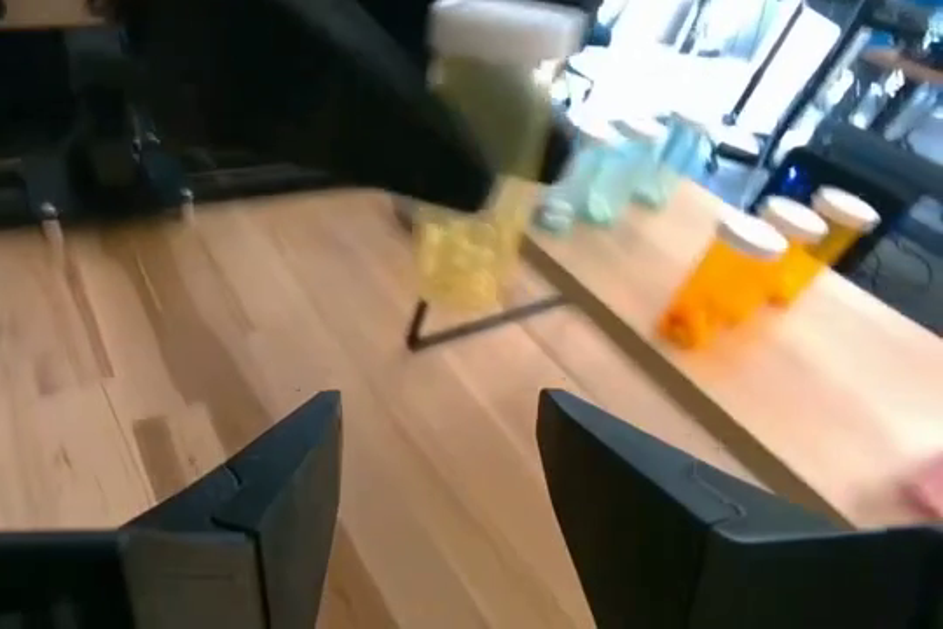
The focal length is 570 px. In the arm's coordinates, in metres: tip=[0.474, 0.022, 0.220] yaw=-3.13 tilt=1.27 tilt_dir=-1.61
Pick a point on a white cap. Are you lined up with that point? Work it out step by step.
White cap: pixel (790, 215)
Spot straight below the gripper: below the image
Offset right in the image ≈ 0.172 m
Offset up in the image ≈ 0.153 m
Image right, in the arm's axes = (cos(yaw), sin(yaw)) = (cos(-3.13), sin(-3.13)) = (-1.000, -0.012)
Image up, in the arm's axes = (-sin(yaw), cos(yaw)) = (0.012, -1.000)
Move = offset right × image right + offset up × image up = 0.172 × (-1.000, -0.012) + 0.153 × (0.012, -1.000) = (-0.170, -0.155) m
Goal = tip + move = (0.474, 0.022) + (-0.170, -0.155) = (0.304, -0.133) m
Distance to move = √((-0.170)² + (-0.155)²) = 0.230 m
Lined up (within 0.02 m)? 0.230 ≥ 0.02, so no
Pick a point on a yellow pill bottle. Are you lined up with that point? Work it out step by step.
Yellow pill bottle: pixel (720, 297)
Spot straight below the gripper: below the image
Offset right in the image ≈ 0.143 m
Offset up in the image ≈ 0.127 m
Image right, in the arm's axes = (cos(yaw), sin(yaw)) = (cos(-3.13), sin(-3.13)) = (-1.000, -0.012)
Image up, in the arm's axes = (-sin(yaw), cos(yaw)) = (0.012, -1.000)
Move = offset right × image right + offset up × image up = 0.143 × (-1.000, -0.012) + 0.127 × (0.012, -1.000) = (-0.141, -0.129) m
Goal = tip + move = (0.474, 0.022) + (-0.141, -0.129) = (0.333, -0.107) m
Distance to move = √((-0.141)² + (-0.129)²) = 0.191 m
Lined up (within 0.02 m)? 0.191 ≥ 0.02, so no
